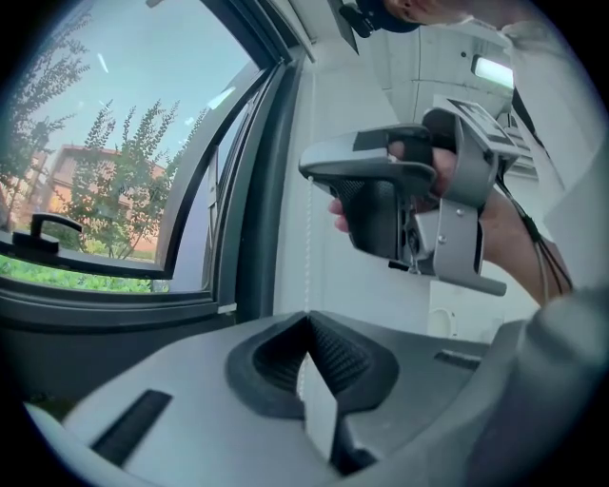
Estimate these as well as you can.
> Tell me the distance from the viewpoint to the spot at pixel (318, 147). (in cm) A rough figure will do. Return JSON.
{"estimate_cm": 12}
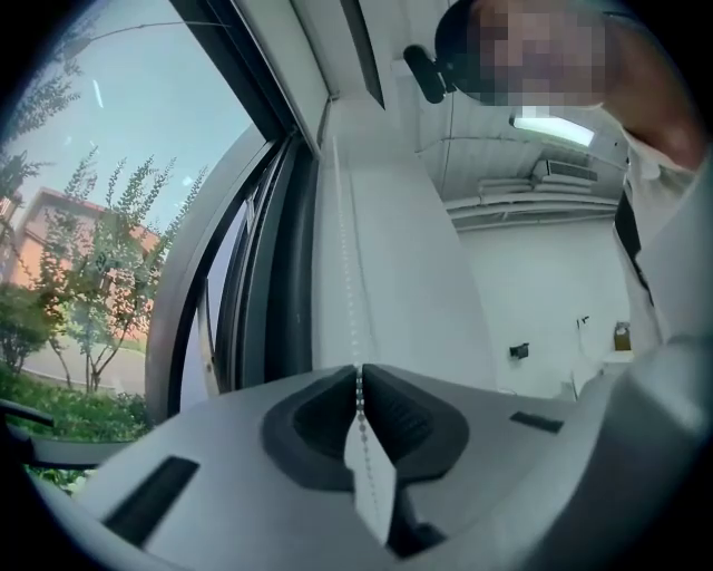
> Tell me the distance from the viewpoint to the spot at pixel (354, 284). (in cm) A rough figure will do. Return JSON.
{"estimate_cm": 24}
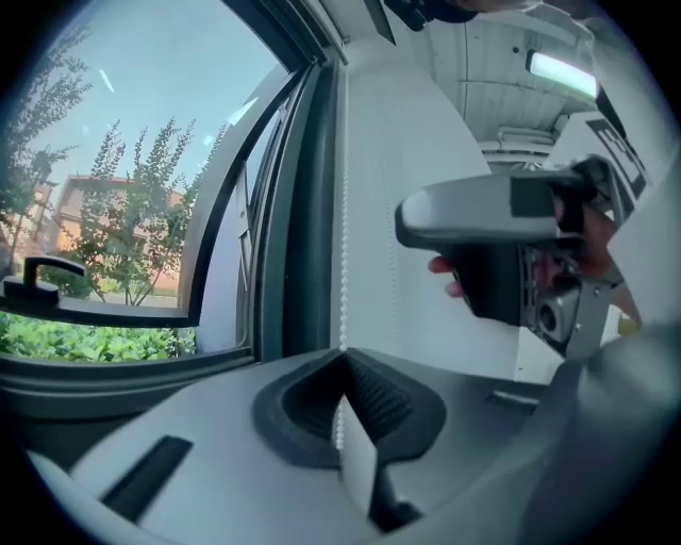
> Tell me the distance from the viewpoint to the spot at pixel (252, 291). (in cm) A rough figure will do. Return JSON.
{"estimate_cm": 16}
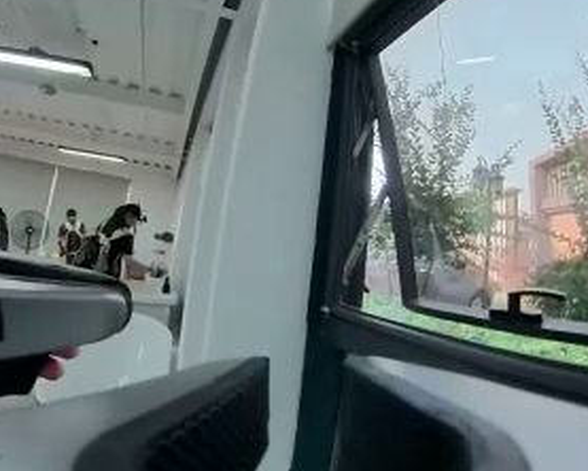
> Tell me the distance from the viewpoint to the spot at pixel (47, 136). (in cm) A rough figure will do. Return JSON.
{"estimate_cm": 361}
